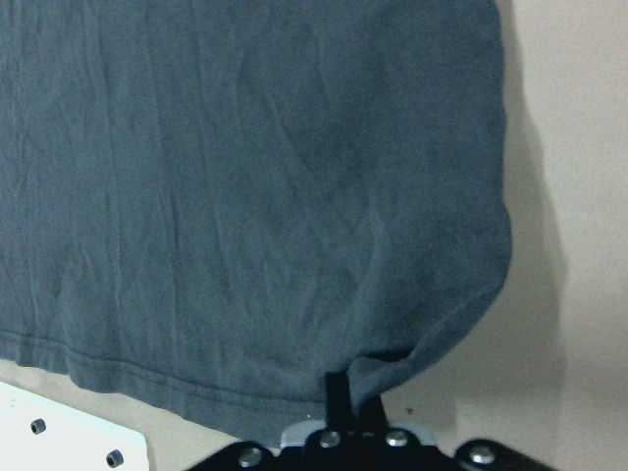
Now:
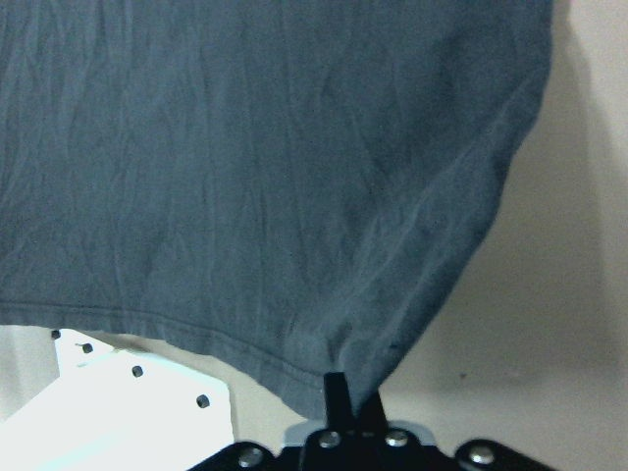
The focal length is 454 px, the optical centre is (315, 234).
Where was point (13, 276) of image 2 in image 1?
out of view
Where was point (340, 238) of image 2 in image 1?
[268, 246]
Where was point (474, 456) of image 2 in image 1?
on the gripper
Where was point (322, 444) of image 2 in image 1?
on the gripper
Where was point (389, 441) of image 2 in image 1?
on the gripper
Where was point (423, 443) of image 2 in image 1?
on the gripper
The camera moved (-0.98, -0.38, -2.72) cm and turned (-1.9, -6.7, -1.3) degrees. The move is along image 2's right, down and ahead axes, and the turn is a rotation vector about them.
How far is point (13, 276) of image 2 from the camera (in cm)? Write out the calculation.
In image 1: out of view, so can't triangulate
Depth ≈ 35.4 cm
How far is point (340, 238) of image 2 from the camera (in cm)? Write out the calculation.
In image 1: (268, 246)
Lens distortion: small
Without the rotation = (268, 246) rotated by (1.9, 6.7, 1.3) degrees = (321, 230)
Parallax in x = 321 - 340 = -19 px
Pixels from centre = 321 - 315 = 6 px
Depth = (focal length × move right - pixels from centre × move ahead) / parallax = (454 × (-0.98) - 6 × (-2.72)) / (-19) = (-444.92 - (-16.32)) / (-19) = -428.6 / (-19) = 22.6 cm
